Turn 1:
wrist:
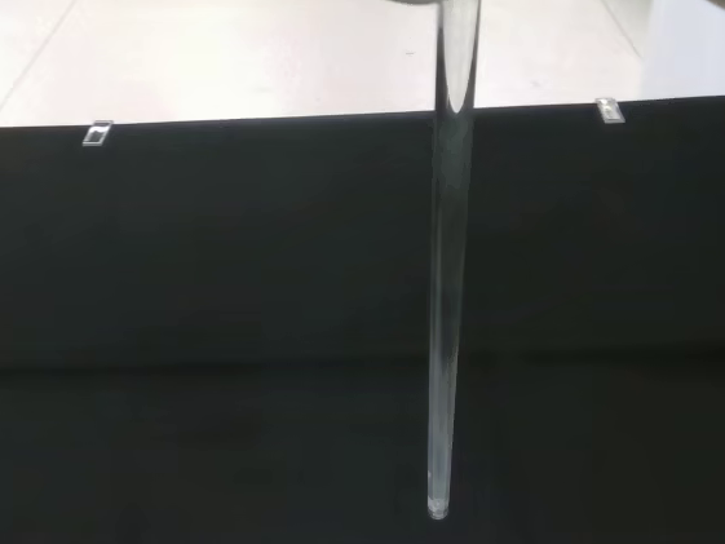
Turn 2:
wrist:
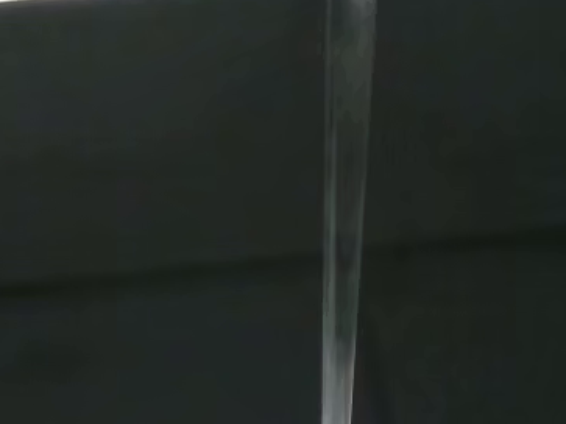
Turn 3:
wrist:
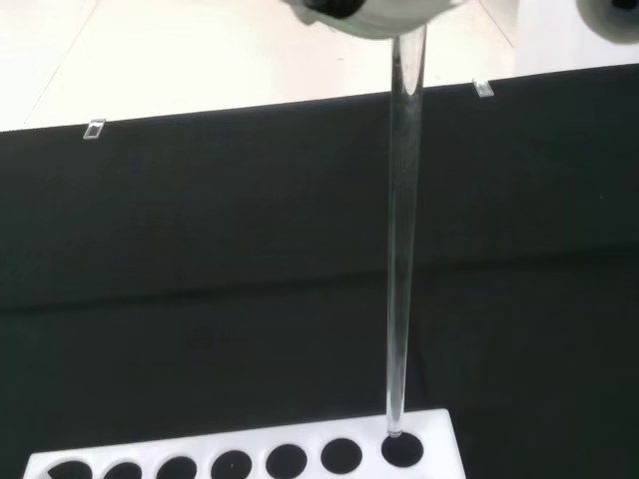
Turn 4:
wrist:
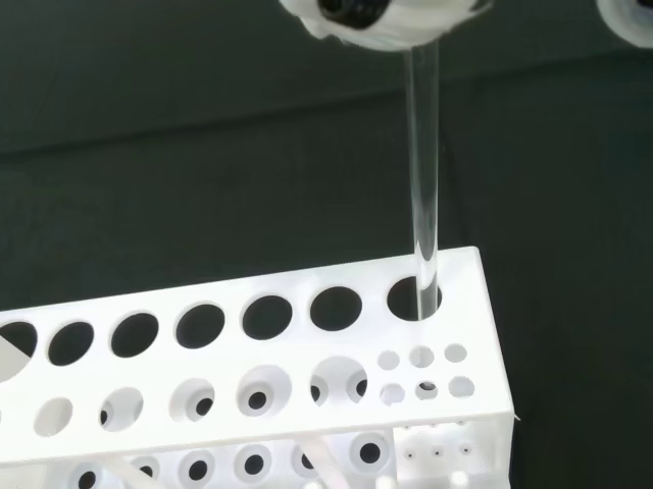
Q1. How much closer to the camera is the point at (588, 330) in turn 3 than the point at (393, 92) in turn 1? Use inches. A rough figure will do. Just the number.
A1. 80

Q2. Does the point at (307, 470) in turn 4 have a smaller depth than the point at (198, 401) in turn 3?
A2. yes

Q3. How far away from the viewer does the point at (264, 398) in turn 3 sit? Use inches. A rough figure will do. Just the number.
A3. 18

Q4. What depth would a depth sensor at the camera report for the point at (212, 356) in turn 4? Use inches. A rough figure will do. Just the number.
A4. 10

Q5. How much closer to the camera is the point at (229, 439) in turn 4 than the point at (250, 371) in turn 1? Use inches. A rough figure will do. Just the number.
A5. 12

